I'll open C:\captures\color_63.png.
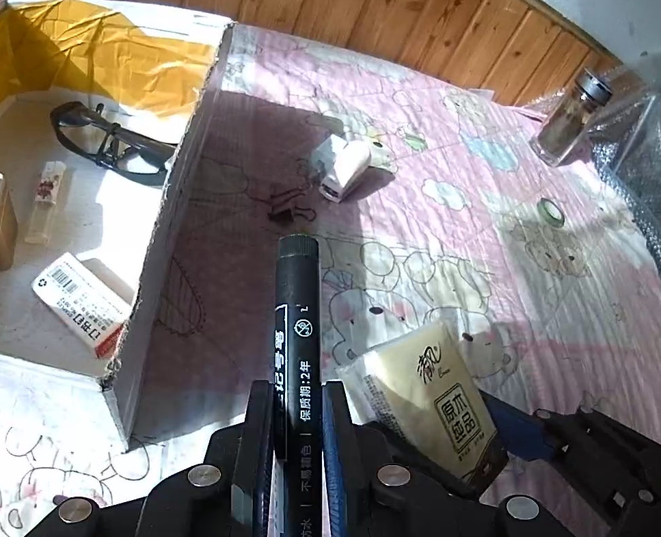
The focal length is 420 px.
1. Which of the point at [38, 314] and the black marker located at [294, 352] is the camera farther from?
point at [38, 314]
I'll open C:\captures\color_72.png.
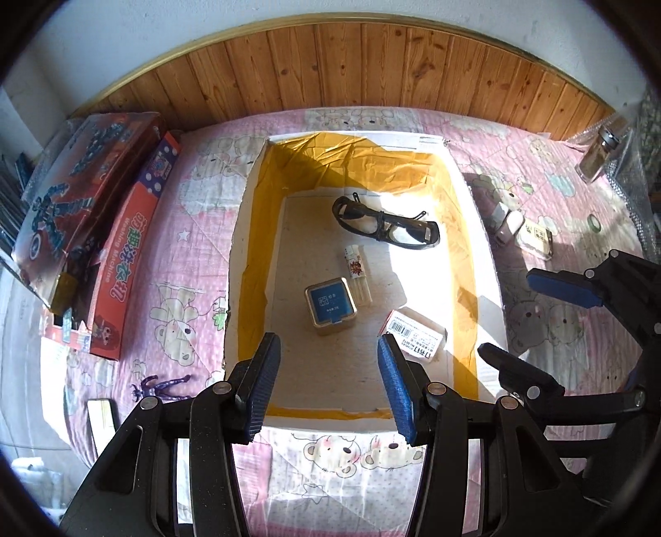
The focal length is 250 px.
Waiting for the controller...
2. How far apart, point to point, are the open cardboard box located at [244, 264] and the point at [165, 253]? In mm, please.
227
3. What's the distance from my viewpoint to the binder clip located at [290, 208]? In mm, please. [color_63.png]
352
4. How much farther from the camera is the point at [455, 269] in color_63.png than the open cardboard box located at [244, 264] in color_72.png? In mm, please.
158
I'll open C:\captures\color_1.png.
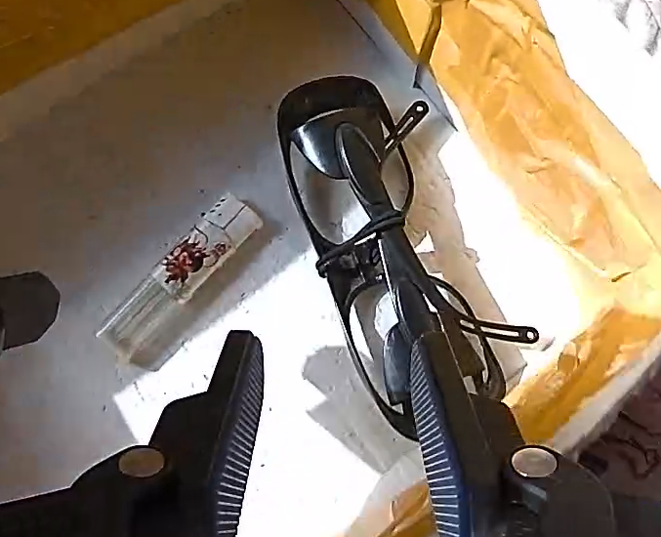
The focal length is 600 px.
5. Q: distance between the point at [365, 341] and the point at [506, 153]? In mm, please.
92
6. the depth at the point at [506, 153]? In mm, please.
229
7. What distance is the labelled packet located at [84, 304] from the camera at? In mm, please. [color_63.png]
228
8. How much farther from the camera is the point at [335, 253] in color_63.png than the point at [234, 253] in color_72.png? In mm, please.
132
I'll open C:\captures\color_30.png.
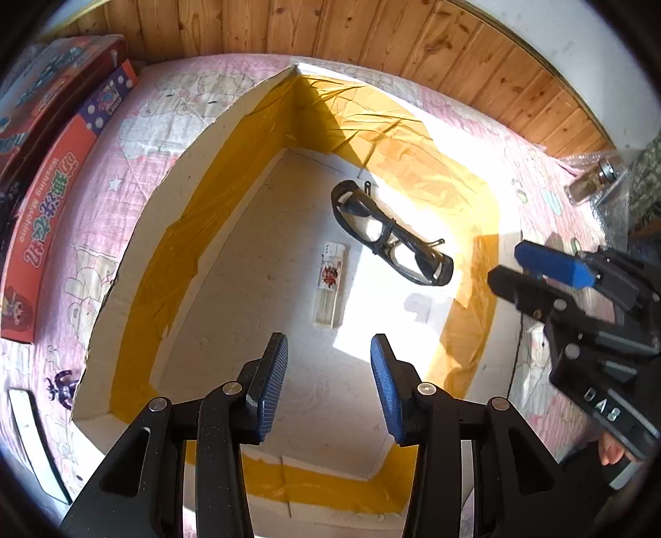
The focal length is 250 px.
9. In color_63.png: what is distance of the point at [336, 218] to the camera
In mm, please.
374
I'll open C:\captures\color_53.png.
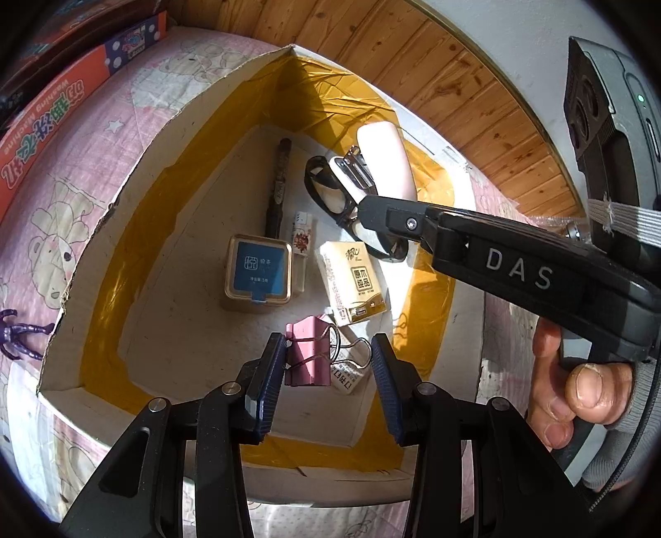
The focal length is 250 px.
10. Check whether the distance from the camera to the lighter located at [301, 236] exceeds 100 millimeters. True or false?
true
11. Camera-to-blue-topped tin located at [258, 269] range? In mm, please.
169
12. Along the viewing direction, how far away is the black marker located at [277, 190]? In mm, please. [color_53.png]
238
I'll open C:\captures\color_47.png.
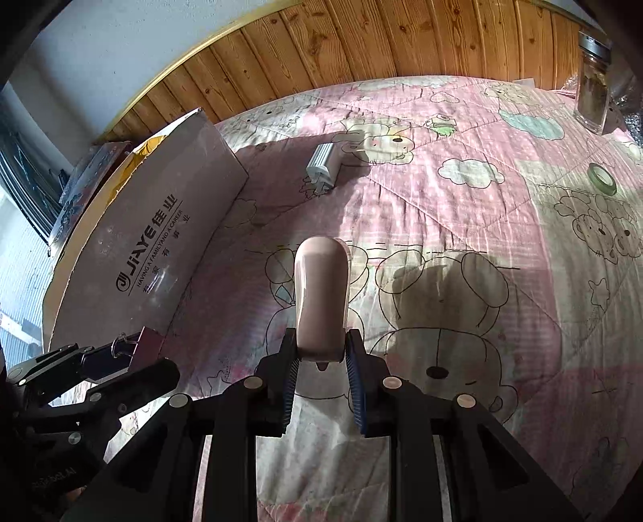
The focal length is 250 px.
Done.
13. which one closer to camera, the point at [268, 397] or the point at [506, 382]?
point at [268, 397]
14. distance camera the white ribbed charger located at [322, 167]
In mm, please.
225
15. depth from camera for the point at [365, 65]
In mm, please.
362
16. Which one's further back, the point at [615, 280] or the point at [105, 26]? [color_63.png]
point at [615, 280]
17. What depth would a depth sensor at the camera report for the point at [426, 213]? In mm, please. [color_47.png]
191
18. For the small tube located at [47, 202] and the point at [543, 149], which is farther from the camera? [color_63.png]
point at [543, 149]
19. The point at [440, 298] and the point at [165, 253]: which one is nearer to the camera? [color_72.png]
point at [440, 298]
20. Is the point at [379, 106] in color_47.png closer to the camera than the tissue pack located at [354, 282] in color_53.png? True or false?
false
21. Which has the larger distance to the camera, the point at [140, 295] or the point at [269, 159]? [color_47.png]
point at [269, 159]
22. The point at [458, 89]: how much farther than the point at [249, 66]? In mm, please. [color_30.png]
91
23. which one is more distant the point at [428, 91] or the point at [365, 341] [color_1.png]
point at [428, 91]
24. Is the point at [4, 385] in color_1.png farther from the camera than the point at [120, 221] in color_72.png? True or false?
false
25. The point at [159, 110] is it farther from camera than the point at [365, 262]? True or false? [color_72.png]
true
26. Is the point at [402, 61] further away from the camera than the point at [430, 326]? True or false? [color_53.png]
true
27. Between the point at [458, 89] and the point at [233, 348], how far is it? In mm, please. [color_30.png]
642
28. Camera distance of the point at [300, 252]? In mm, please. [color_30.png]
234
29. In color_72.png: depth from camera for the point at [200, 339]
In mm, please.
301
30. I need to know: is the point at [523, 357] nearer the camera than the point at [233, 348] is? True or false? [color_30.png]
false
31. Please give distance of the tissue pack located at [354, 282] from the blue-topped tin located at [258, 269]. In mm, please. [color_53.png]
90
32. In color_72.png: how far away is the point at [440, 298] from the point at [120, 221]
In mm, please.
515
